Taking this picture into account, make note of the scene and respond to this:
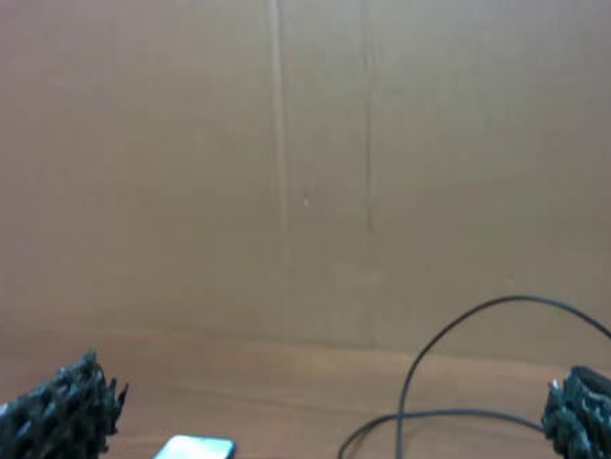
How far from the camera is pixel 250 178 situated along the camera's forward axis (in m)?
0.708

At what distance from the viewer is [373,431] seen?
485mm

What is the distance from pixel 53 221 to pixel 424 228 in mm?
691

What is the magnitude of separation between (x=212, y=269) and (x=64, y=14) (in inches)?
19.76

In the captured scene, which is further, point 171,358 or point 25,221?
point 25,221

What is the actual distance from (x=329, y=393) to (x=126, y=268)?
45.7 centimetres

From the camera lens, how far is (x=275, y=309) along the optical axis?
731 mm

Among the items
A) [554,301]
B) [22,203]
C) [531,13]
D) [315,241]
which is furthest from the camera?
[22,203]

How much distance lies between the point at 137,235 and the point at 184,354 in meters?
0.231

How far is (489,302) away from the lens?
599 mm

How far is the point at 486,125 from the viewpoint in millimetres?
561

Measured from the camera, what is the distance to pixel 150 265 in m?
0.812

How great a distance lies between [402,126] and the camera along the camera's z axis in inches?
23.76

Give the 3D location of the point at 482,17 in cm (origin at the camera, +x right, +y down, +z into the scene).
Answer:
(22.2, -26.6, 54.0)

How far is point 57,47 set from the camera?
807 mm

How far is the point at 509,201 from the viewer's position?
0.568 metres

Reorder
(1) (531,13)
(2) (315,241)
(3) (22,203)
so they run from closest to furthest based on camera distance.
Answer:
(1) (531,13) → (2) (315,241) → (3) (22,203)

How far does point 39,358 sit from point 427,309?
1.993ft

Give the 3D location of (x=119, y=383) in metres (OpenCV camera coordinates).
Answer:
(-0.254, 0.212, 0.643)

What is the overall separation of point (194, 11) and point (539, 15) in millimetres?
490

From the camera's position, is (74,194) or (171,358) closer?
(171,358)

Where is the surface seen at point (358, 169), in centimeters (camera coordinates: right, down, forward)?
(7.6, -8.5, 63.9)

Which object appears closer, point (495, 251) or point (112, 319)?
point (495, 251)
